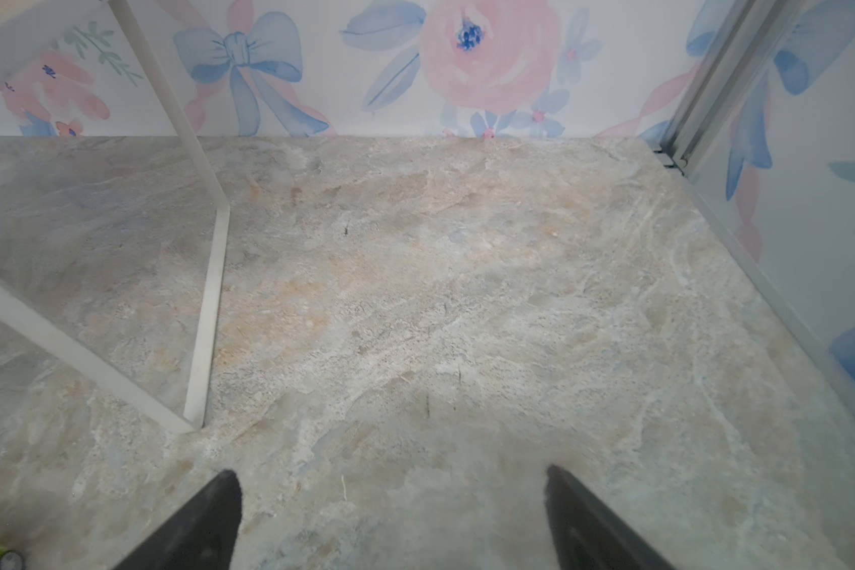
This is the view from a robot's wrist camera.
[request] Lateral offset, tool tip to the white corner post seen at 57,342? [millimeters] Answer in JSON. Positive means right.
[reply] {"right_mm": -118}
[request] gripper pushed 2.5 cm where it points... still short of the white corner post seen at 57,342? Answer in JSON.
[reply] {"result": true}
